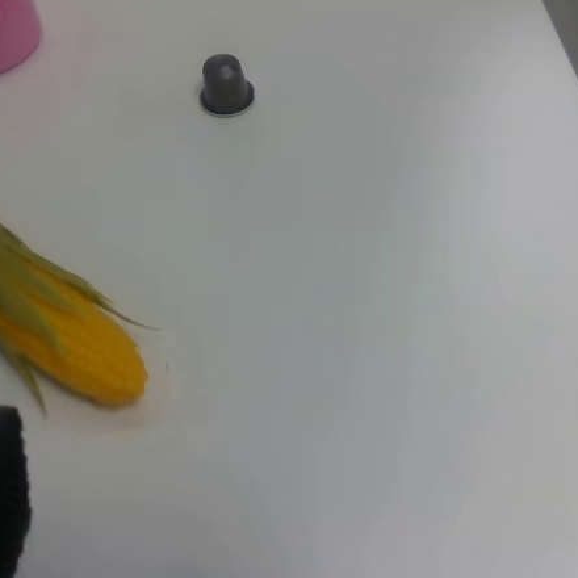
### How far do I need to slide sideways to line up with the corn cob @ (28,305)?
left 147 millimeters

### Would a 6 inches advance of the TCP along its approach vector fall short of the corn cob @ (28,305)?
yes

